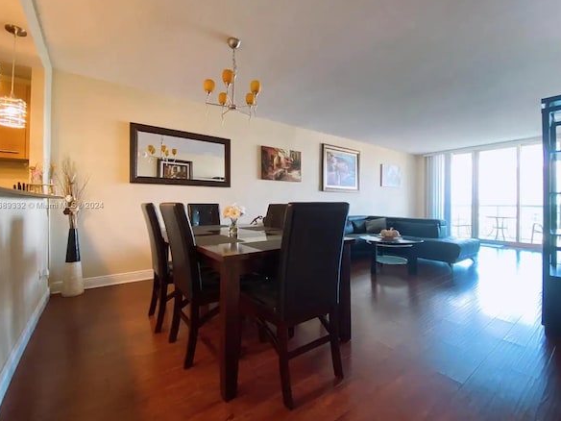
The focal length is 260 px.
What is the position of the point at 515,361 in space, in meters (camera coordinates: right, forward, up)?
(1.48, 1.62, -0.95)

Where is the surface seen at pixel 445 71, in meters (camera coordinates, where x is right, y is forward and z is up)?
(1.78, 2.75, 1.50)

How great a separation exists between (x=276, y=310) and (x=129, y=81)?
3259 mm

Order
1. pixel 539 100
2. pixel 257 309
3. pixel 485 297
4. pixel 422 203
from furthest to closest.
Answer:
pixel 422 203
pixel 539 100
pixel 485 297
pixel 257 309

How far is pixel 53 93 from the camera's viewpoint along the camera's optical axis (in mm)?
2924

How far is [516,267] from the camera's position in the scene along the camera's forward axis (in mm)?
3930

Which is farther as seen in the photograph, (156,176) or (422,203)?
(422,203)

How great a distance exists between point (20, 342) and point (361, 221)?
16.2ft

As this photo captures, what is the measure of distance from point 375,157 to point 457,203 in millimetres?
2633

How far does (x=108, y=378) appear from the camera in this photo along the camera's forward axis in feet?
5.12

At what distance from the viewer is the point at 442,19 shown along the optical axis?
196 centimetres

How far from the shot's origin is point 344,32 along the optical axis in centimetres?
215

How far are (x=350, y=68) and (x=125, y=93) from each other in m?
2.73

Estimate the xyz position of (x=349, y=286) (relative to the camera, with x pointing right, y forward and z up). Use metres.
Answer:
(0.51, 1.92, -0.56)

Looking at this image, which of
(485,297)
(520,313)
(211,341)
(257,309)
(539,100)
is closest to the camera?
(257,309)

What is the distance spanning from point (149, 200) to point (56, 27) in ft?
6.22

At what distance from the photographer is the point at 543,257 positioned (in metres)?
2.06

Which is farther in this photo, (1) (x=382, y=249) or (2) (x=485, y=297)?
(1) (x=382, y=249)

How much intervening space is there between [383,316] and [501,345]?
0.81 meters

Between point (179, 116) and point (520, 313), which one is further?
point (179, 116)

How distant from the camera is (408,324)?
7.07 feet

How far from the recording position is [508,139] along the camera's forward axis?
559 cm

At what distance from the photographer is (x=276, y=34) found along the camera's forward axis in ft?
7.19
